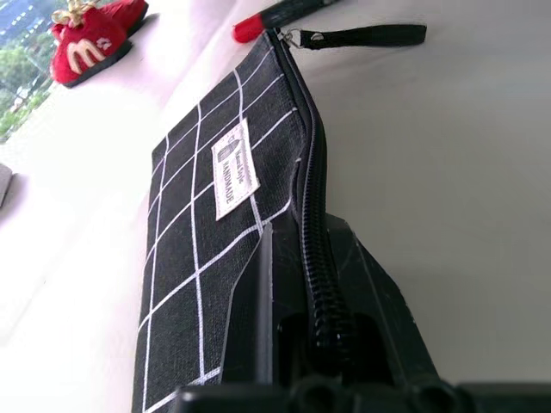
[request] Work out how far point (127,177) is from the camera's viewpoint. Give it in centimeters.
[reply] 27.8 cm
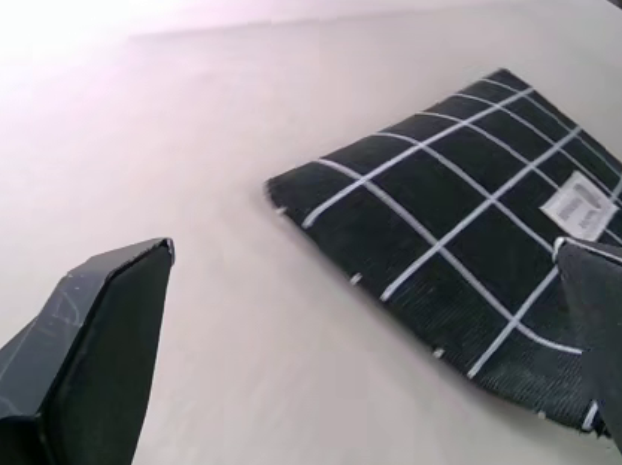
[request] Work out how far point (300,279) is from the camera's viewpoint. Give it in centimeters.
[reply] 19.7 cm
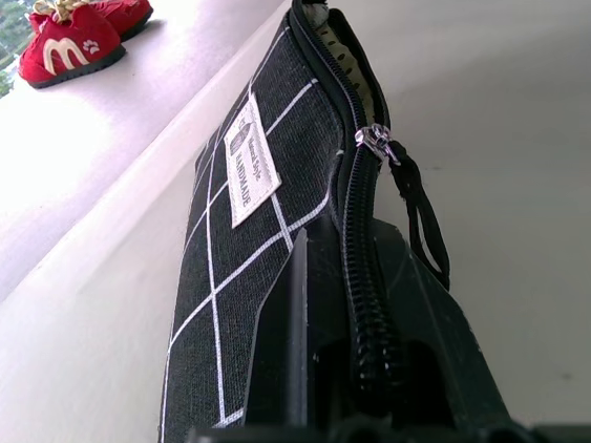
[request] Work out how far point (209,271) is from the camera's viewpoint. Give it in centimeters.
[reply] 15.5 cm
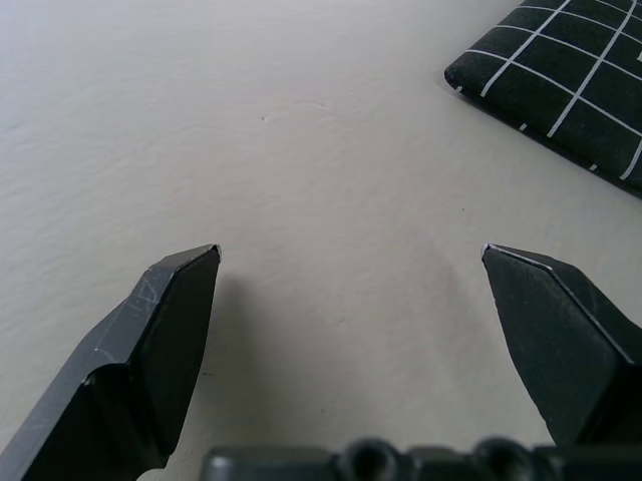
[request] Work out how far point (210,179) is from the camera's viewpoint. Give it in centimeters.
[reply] 13.3 cm
